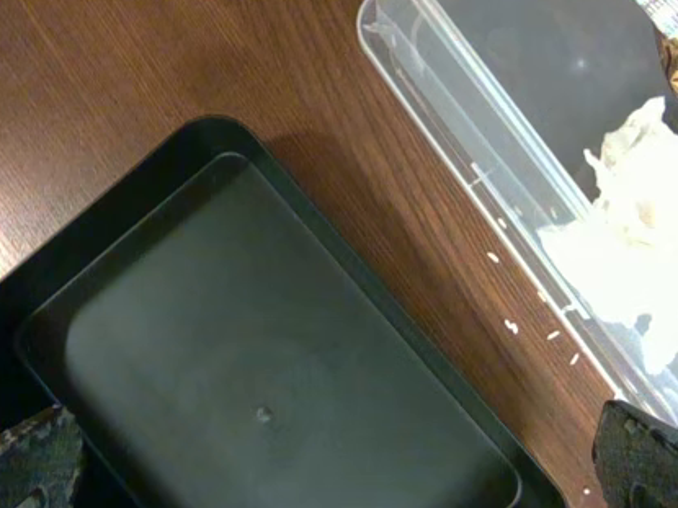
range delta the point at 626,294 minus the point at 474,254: -46 mm
